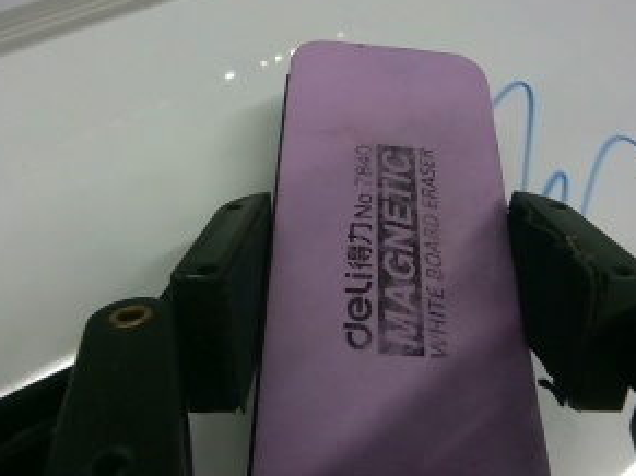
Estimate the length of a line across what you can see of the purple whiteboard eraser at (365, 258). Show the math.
Real size ≈ 4.4 cm
Edge pixels: (274, 258), (510, 258)
Apparent size = 510 − 274 = 236 px
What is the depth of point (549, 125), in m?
0.154
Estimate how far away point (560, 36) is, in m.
0.175
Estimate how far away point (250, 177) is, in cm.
13.4
